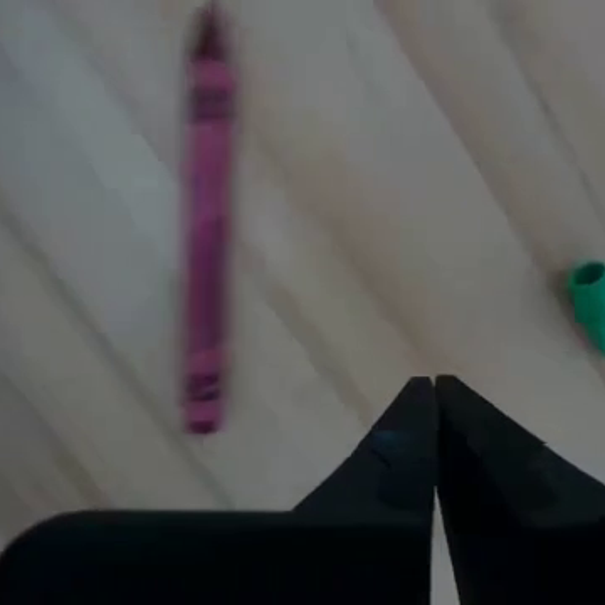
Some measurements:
The side-to-side move that centers the gripper on the magenta crayon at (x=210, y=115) is 4.8 centimetres left.
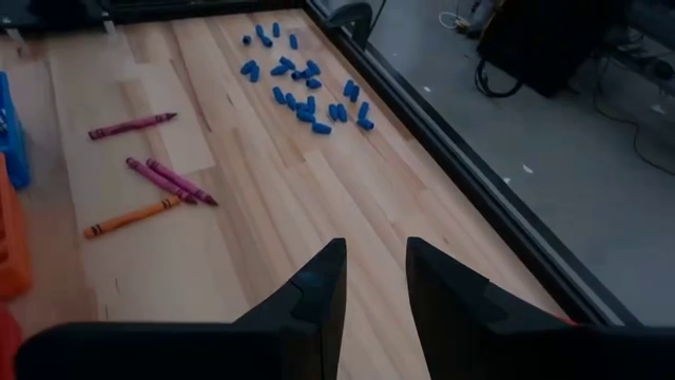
The side-to-side move that centers the gripper on the magenta crayon at (x=158, y=179) is 19.8 centimetres left.
